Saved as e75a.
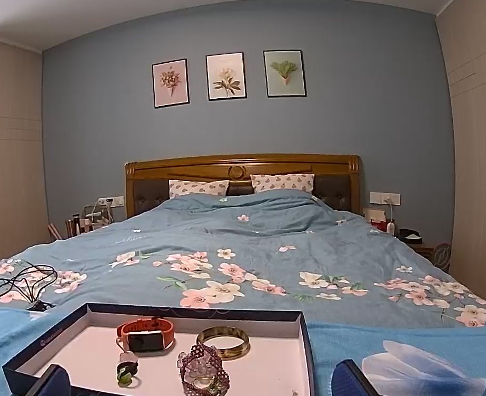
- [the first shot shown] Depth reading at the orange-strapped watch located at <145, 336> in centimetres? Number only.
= 32.5
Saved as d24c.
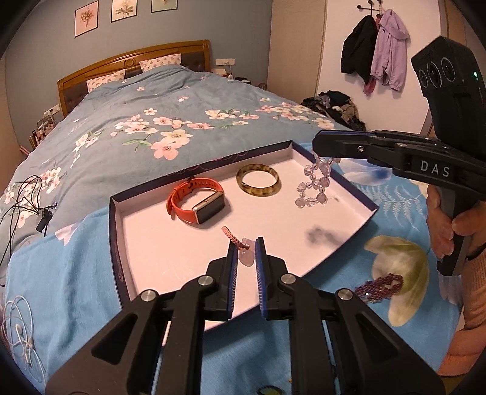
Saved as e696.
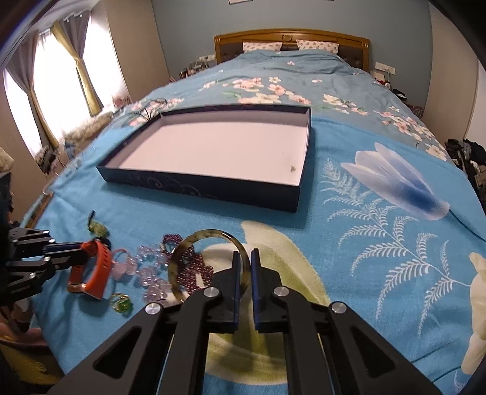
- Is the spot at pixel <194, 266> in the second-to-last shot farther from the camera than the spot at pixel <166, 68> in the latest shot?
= No.
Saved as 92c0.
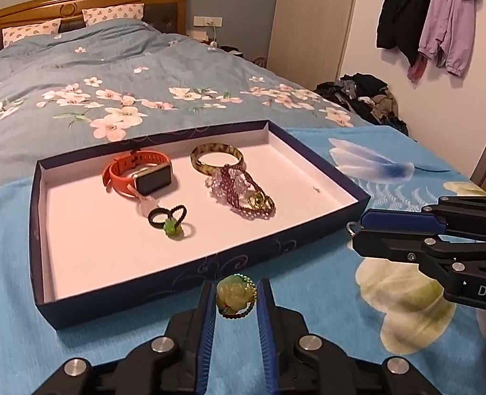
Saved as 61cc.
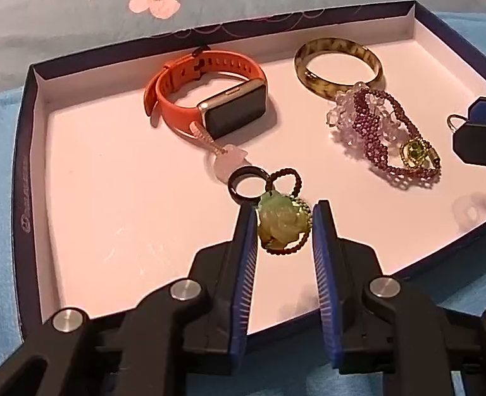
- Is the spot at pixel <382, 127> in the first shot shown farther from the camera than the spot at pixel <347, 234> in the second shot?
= Yes.
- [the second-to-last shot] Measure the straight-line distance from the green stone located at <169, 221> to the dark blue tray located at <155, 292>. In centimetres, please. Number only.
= 7.2
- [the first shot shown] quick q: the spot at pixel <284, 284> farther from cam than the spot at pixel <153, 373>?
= Yes.
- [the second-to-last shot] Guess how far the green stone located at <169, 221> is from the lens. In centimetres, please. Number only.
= 23.5
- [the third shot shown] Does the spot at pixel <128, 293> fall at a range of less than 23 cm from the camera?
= Yes.
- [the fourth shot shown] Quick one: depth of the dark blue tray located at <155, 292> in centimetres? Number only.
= 17.8
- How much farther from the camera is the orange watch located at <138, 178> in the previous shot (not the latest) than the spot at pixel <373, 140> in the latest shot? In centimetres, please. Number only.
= 5.9
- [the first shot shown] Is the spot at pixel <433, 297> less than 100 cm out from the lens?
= Yes.
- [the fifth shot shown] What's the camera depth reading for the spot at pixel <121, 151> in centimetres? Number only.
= 21.0
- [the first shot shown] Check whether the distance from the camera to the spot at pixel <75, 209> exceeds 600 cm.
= No.
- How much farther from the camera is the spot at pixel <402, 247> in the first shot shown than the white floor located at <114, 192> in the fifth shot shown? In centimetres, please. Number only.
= 102.6
